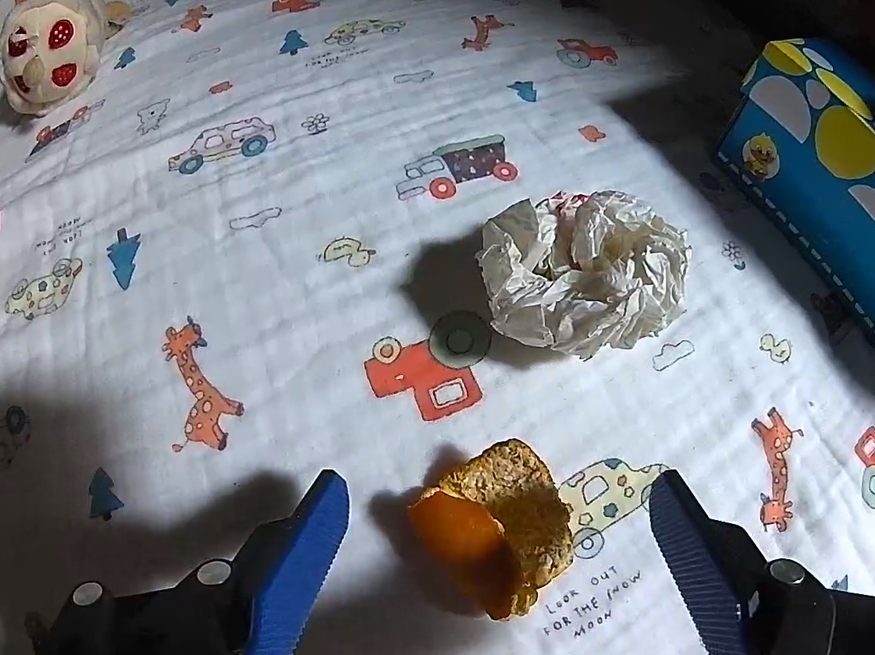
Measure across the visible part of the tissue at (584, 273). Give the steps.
Actual size ~ 6.1 cm
Edges: (487, 291), (689, 255)
Size in pixels = sqrt((689 - 487)**2 + (291 - 255)**2) = 205 px
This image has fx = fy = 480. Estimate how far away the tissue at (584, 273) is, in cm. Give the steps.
Depth = focal length * actual size / size in pixels = 480 * 6.1 / 205 = 14.3 cm
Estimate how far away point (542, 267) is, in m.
0.14
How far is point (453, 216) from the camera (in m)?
0.19
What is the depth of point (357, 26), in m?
0.24
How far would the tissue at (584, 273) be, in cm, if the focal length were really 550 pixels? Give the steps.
Depth = focal length * actual size / size in pixels = 550 * 6.1 / 205 = 16.4 cm
